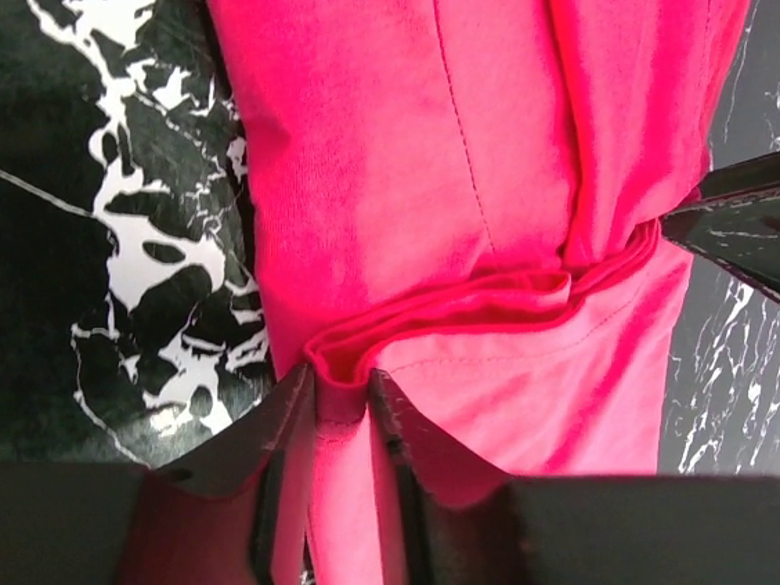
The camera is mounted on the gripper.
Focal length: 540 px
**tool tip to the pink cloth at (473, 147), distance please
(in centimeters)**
7.8cm

